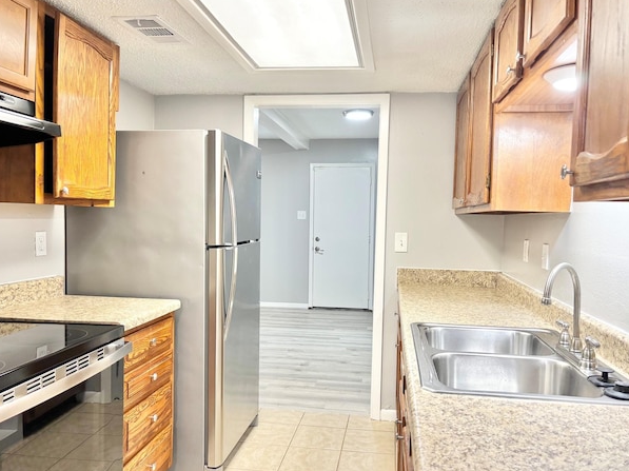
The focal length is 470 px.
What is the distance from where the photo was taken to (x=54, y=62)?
185 cm

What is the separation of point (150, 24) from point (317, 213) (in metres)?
4.53

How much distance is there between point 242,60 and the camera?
7.88 ft

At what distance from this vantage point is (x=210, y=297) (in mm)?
2285

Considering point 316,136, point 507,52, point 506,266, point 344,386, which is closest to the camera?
point 507,52

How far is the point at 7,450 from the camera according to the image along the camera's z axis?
130 centimetres

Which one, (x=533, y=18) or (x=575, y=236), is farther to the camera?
(x=575, y=236)

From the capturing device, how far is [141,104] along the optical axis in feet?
10.3

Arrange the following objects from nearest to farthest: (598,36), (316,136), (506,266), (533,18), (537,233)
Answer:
(598,36), (533,18), (537,233), (506,266), (316,136)

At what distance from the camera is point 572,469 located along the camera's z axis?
0.77 meters

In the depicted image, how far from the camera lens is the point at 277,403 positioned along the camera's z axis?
3.29 metres

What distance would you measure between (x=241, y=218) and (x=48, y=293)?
998mm

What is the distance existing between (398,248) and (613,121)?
89.8 inches

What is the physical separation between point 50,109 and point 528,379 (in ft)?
6.62

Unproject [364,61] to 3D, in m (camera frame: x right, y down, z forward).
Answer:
(0.25, -0.89, 2.38)

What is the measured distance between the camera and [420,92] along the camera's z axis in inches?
118

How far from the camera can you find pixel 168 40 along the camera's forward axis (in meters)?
2.18

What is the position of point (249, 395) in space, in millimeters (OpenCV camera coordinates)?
(-384, 942, 2744)

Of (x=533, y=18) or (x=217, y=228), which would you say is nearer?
(x=533, y=18)

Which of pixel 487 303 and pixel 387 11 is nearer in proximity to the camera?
pixel 387 11

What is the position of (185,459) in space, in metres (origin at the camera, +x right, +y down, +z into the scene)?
(-0.64, 1.11, 2.32)

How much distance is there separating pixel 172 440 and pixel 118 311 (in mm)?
762

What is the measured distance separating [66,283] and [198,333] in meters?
0.73
